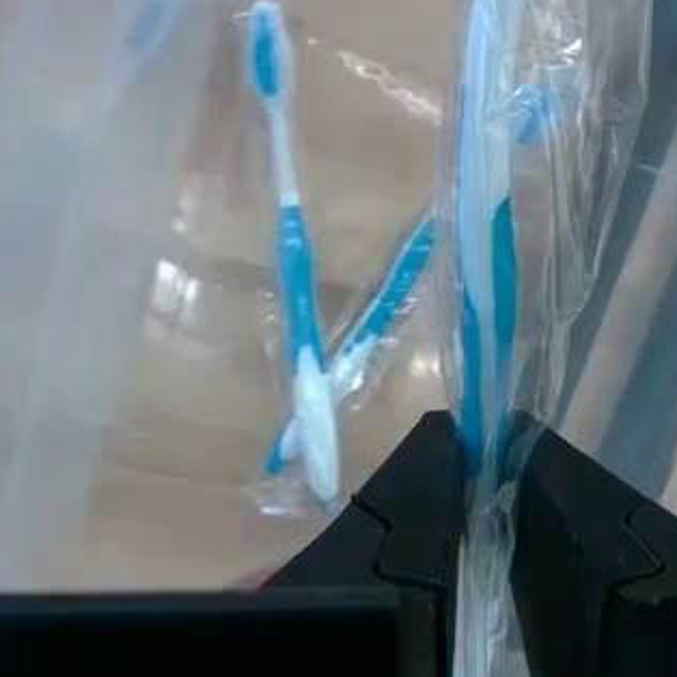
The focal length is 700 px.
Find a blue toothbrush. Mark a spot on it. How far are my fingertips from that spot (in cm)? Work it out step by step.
Where the fingertips would meet: at (493, 448), depth ≈ 10.9 cm
Blue toothbrush: at (311, 397), depth ≈ 25.8 cm
Forward = object depth - fingertip depth = 25.8 - 10.9 = 14.9 cm
Right of the fingertips ≈ -5.2 cm
Down from the fingertips ≈ 0.7 cm
Distance = √(forward² + right² + down²) = √(14.9² + (-5.2)² + 0.7²) = 15.8 cm
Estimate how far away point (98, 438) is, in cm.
26.2
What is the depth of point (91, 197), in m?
0.235
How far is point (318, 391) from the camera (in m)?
0.260
